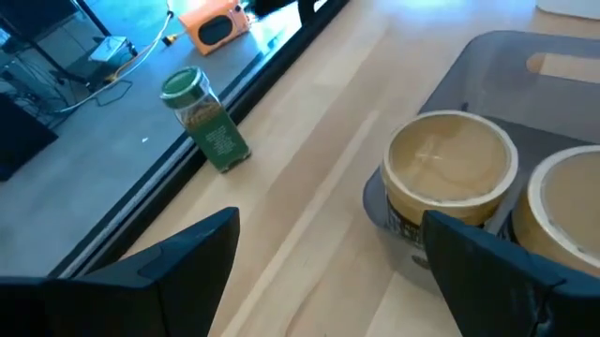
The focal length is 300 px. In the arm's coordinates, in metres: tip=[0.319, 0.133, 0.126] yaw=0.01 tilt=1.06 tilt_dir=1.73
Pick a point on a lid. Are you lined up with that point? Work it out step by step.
Lid: pixel (182, 93)
Going straight down, the gripper lands at: (369, 319)
Gap right in the picture ≈ -0.122 m
Gap up in the picture ≈ 0.158 m
Picture right, in the arm's axes = (cos(yaw), sin(yaw)) = (cos(0.01), sin(0.01)) = (1.000, 0.010)
Picture up, in the arm's axes = (-sin(yaw), cos(yaw)) = (-0.010, 1.000)
Move = gap right × picture right + gap up × picture up = -0.122 × (1.000, 0.010) + 0.158 × (-0.010, 1.000) = (-0.124, 0.157) m
Goal = tip + move = (0.319, 0.133) + (-0.124, 0.157) = (0.195, 0.290) m
Distance to move = √((-0.124)² + 0.157²) = 0.200 m
Lined up (within 0.02 m)? 0.200 ≥ 0.02, so no
